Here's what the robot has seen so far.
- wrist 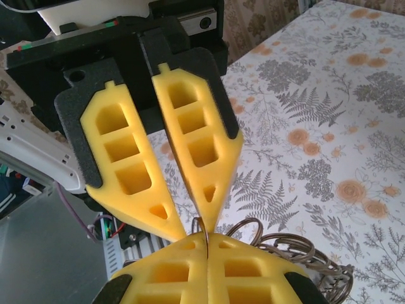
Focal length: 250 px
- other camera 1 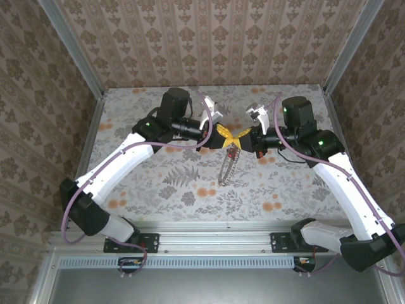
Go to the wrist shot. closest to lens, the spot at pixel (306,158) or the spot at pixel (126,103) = The spot at pixel (126,103).
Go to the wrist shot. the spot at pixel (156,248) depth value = 0.499 meters.
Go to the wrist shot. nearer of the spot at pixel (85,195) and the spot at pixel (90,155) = The spot at pixel (90,155).
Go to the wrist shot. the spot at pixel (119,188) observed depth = 0.086 meters.
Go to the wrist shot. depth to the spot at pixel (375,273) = 0.329 meters.
